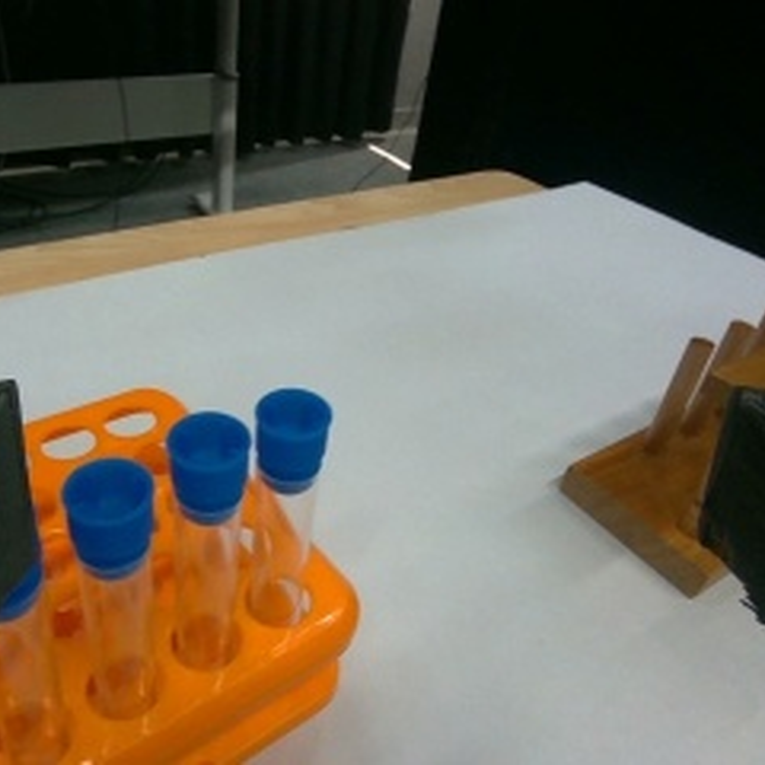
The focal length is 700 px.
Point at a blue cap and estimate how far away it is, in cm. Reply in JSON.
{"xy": [208, 438], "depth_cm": 13.9}
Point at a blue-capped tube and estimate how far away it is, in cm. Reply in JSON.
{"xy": [291, 409], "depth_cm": 15.0}
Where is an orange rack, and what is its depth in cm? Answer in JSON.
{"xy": [227, 709], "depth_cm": 16.9}
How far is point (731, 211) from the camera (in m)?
1.008
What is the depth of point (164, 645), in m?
0.175
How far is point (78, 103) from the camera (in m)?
1.632
